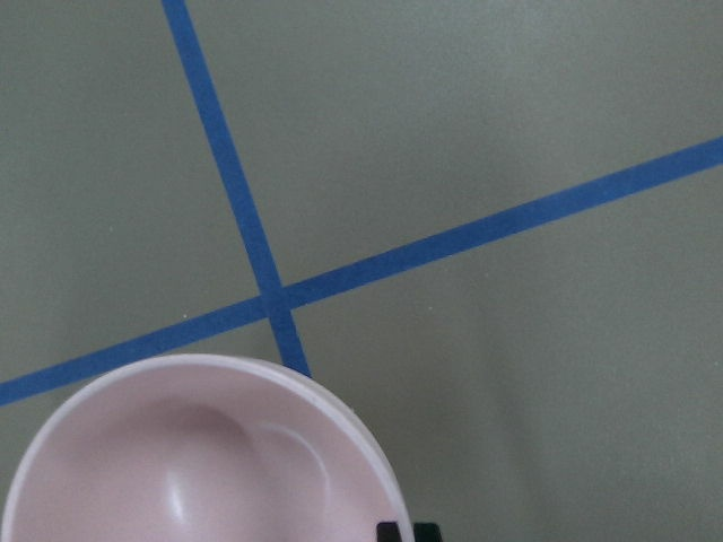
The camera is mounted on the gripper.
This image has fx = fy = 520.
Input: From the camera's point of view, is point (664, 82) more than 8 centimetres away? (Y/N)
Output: Y
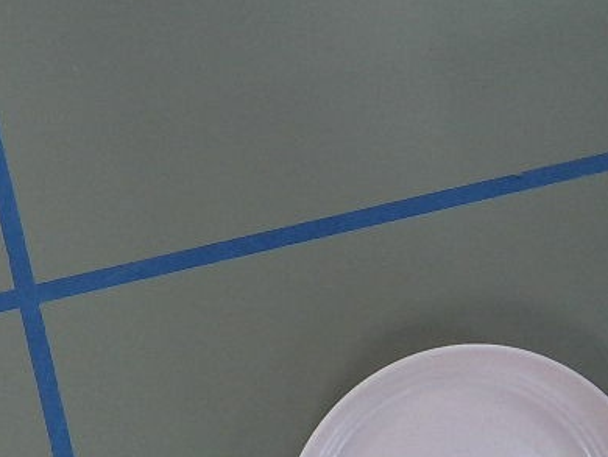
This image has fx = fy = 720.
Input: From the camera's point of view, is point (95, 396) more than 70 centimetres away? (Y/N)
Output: N
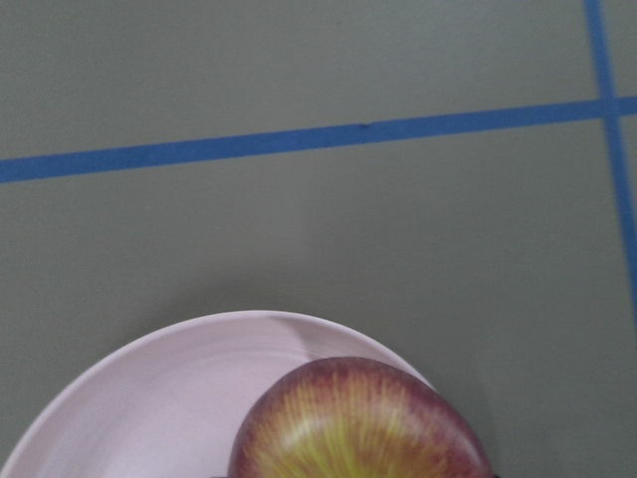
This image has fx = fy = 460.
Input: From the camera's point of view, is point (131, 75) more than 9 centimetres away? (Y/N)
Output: Y
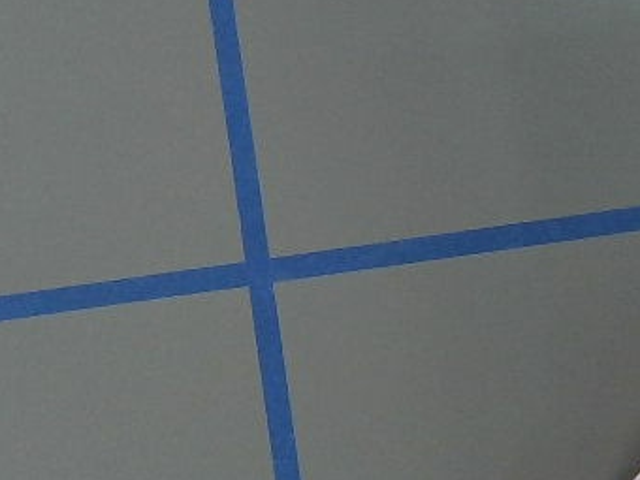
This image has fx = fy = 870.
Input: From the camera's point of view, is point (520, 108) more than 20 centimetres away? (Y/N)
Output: Y
